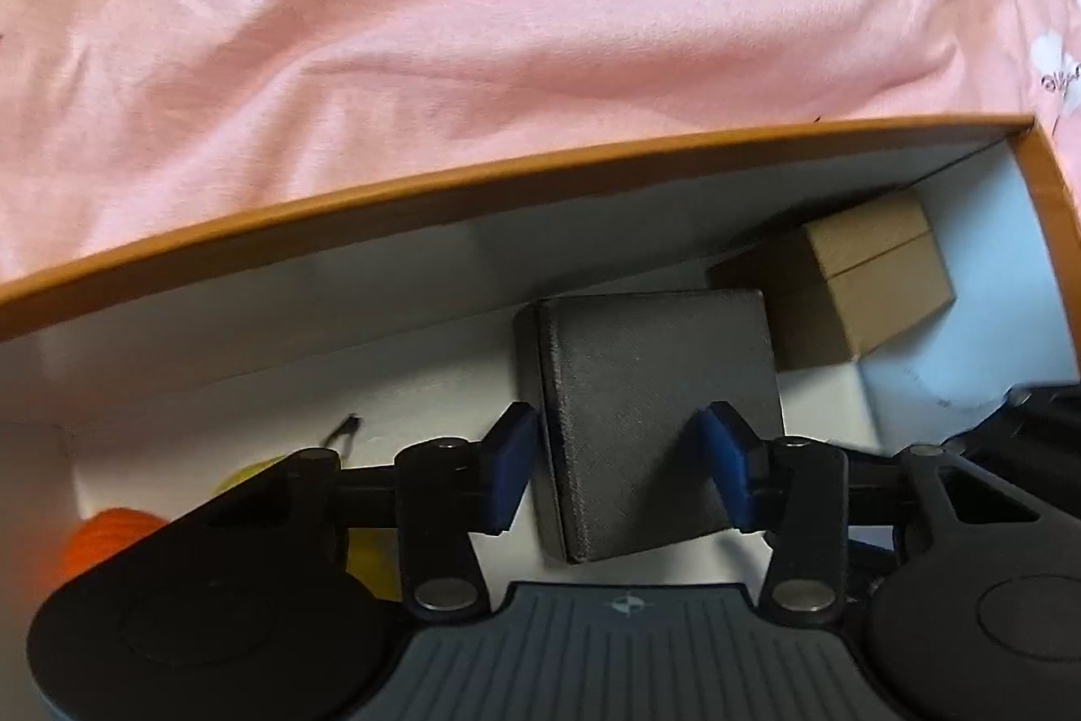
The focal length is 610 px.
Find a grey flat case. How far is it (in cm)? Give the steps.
Position in the image: (657, 412)
Edge pixels: (649, 292), (677, 543)
Span in the image = sqrt((677 - 649)^2 + (543 - 292)^2) = 253 px
Real span ≈ 6.6 cm
Depth = focal length * real span / span in the image = 610 * 6.6 / 253 = 15.9 cm
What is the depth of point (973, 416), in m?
0.194
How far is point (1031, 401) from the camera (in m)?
0.150
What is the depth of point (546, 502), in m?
0.161
